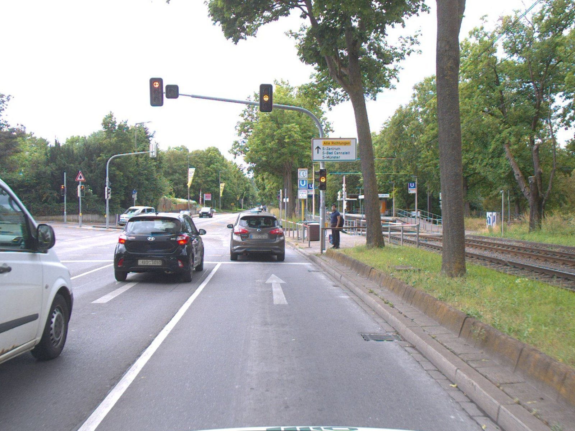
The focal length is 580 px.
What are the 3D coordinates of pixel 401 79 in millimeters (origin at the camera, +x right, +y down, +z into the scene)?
(4226, -4775, 21423)

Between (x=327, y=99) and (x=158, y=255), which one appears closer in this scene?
(x=158, y=255)

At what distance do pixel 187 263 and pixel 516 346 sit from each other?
8282 millimetres

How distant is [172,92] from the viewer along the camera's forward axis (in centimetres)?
2240

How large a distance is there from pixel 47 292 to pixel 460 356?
161 inches

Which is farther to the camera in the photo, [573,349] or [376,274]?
[376,274]

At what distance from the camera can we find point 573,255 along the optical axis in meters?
21.7

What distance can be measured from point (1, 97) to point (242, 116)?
73.4ft

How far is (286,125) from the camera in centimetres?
5088

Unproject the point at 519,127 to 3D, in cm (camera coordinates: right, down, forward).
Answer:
(1491, -538, 3742)

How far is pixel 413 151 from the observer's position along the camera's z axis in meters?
61.9

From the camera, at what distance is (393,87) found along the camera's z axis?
71.1 ft

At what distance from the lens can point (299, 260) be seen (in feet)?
62.7

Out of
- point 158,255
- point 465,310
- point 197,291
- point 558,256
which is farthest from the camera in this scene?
point 558,256

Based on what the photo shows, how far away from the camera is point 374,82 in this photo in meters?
18.7

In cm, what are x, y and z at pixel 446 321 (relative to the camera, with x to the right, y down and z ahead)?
(198, 126, 726)

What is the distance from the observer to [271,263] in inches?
706

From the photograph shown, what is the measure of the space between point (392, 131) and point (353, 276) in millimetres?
53510

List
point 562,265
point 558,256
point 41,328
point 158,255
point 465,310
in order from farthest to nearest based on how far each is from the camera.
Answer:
point 558,256 → point 562,265 → point 158,255 → point 465,310 → point 41,328

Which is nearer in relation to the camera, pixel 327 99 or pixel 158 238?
pixel 158 238

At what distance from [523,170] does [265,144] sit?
2208cm

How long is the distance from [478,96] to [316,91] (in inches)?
753

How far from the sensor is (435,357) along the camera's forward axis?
6.14 m
